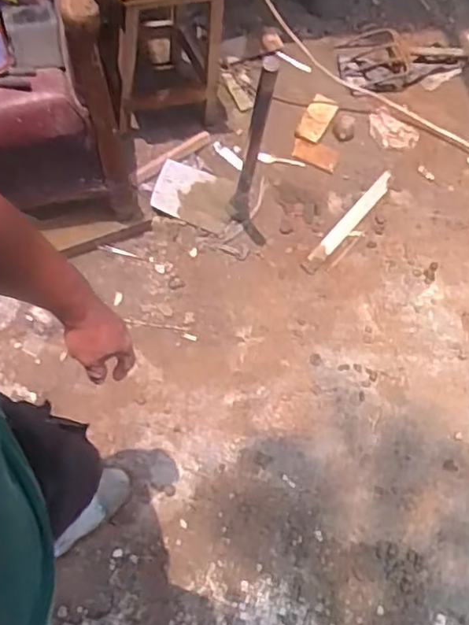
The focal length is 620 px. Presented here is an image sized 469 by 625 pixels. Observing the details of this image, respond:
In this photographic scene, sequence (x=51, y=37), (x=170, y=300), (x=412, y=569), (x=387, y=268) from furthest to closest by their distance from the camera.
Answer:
(x=387, y=268), (x=170, y=300), (x=412, y=569), (x=51, y=37)

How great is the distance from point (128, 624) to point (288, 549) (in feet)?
1.14

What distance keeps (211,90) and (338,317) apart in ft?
2.30

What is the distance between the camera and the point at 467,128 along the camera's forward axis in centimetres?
196.2

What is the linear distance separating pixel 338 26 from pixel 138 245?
1062 millimetres

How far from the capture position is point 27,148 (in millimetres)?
1257

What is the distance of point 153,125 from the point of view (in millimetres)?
1714

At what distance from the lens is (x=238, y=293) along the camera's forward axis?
161.5cm

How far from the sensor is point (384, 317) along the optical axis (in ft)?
5.42

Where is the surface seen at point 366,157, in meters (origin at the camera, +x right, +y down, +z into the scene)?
(0.395, -0.467, 1.853)

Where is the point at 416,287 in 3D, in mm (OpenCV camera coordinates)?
(497, -69, 1707)

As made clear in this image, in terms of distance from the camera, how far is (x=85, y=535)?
126.2 centimetres

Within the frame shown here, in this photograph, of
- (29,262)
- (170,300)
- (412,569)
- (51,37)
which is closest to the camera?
(29,262)

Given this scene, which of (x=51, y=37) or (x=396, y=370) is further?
(x=396, y=370)

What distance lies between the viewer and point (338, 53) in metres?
1.94

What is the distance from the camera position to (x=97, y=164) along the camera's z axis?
1369mm

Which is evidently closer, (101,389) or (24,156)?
(24,156)

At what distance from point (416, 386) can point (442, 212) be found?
550 mm

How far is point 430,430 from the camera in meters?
1.54

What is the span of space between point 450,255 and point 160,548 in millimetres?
1104

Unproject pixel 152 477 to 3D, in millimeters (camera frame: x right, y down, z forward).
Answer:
(-184, 366, 1394)

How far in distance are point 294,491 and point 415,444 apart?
0.32 m

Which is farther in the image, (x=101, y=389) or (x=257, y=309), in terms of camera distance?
(x=257, y=309)
